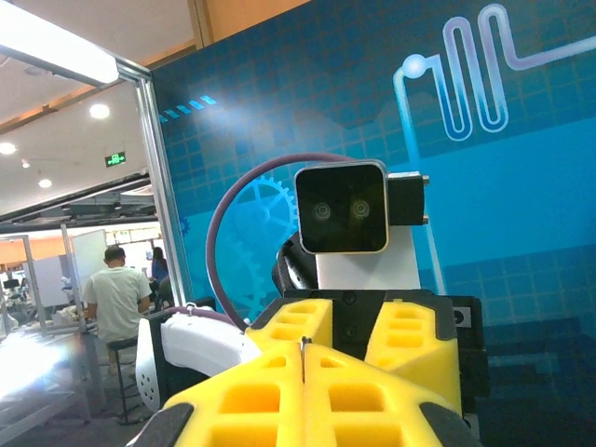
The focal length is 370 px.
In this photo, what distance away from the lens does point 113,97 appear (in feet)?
10.60

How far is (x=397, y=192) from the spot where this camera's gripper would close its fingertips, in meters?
0.10

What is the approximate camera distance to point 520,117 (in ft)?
1.89

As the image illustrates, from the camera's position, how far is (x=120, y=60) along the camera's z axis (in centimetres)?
71.6

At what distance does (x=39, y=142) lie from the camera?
3.48m

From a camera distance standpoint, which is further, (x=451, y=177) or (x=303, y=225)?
(x=451, y=177)

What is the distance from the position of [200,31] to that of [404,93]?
6.225 feet

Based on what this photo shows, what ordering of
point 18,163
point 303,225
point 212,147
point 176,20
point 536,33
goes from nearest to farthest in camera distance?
point 303,225
point 536,33
point 212,147
point 176,20
point 18,163

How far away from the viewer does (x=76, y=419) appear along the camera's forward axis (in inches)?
118.04

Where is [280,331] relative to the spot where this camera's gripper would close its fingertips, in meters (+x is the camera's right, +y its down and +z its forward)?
(-0.008, 0.002, 0.035)

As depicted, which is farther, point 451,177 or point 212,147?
point 212,147

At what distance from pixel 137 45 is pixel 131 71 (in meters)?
2.21

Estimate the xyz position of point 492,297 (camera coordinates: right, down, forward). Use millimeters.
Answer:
(324, 118, 609)

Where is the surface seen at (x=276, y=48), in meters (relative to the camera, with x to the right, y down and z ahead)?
(-0.045, -0.343, 0.697)

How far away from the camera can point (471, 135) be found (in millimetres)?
600

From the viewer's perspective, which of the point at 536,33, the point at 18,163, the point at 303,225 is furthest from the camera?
the point at 18,163

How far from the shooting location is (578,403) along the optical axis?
1.896 feet

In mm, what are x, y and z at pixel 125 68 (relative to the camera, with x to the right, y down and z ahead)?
(-353, -323, 734)

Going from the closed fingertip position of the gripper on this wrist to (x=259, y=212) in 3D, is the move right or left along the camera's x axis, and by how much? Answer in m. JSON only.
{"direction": "left", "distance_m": 0.082}

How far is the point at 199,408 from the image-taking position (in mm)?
63

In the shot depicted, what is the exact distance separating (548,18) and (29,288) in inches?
169.79

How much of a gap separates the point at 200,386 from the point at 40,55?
67.8 centimetres

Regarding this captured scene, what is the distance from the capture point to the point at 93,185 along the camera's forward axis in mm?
3770

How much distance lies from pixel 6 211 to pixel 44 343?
5.038 ft

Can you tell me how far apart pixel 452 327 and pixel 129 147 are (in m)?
3.99

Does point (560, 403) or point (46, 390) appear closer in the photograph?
point (560, 403)

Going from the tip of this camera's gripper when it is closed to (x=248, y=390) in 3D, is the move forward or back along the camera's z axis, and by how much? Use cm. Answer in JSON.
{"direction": "back", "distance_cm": 2.1}
